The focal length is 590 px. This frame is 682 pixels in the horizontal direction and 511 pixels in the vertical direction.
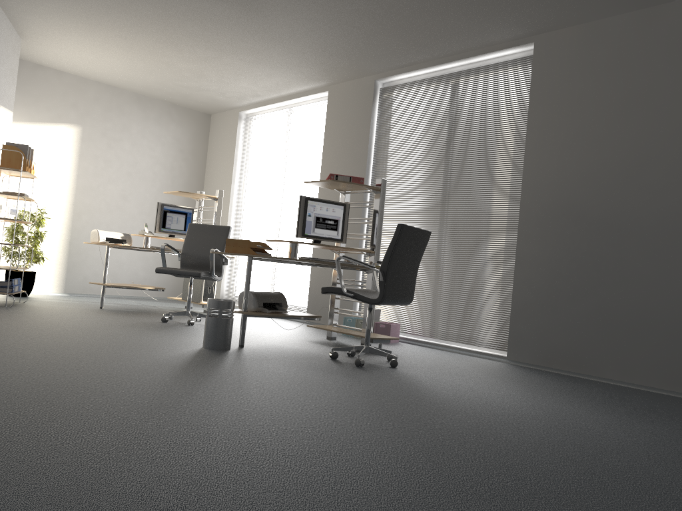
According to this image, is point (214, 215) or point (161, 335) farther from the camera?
point (214, 215)

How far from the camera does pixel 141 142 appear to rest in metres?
8.68

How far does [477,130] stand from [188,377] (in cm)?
389

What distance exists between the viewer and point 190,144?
9.24 meters

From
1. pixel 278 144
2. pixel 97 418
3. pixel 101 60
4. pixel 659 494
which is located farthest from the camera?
pixel 278 144

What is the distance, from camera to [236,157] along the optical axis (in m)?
8.88

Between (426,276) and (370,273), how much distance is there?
927 millimetres

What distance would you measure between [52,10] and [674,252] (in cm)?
606

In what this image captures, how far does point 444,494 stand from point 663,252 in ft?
11.3

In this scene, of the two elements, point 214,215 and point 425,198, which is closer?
point 425,198

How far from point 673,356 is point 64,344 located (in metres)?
4.31

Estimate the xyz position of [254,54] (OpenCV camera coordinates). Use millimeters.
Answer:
(-959, -2240, 6567)

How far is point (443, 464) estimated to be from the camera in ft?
6.97

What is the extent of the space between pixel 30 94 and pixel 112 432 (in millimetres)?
6920

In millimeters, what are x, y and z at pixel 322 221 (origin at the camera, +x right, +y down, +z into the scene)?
(-171, -304, 5333)

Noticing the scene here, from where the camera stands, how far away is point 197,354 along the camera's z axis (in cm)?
405

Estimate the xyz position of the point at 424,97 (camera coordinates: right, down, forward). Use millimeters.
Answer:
(901, -1705, 6366)

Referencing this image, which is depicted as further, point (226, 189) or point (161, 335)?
point (226, 189)

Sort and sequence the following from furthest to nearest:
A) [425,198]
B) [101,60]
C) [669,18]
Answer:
[101,60]
[425,198]
[669,18]

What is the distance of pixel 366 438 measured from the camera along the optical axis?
2.38 metres

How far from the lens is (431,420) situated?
280 cm

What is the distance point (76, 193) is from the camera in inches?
318

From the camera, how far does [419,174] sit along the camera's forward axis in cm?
632
